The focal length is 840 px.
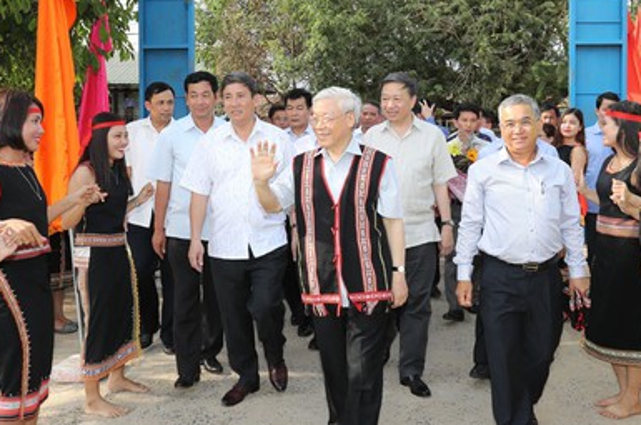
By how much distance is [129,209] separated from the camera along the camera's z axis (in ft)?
17.5

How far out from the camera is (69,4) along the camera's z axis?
19.2 ft

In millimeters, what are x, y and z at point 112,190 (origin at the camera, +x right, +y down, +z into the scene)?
(-1220, -129, 5018)

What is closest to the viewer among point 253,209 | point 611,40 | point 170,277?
point 253,209

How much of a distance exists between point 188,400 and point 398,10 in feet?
70.6

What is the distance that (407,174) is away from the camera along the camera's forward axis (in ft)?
18.7

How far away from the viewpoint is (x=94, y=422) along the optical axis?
16.4 feet

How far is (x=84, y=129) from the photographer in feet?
25.0

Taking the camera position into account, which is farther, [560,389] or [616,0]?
[616,0]

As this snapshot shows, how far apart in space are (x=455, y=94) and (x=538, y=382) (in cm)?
2122

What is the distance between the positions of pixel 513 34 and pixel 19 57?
714 inches

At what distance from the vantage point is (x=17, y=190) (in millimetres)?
3746

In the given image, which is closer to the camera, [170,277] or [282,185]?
[282,185]

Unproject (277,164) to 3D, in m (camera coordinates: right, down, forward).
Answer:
(-0.22, -0.25, 4.28)

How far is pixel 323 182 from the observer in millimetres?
4044

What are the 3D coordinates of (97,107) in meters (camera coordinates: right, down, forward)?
(-2.00, -0.94, 7.66)

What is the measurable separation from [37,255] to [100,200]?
0.91 meters

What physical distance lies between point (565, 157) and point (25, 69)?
205 inches

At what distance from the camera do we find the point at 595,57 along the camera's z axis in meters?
8.69

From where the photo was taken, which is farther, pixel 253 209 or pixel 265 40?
pixel 265 40

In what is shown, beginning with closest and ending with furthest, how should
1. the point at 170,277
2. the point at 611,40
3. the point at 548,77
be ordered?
the point at 170,277
the point at 611,40
the point at 548,77

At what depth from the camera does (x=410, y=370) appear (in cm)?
552

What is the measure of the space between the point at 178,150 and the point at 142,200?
0.48m
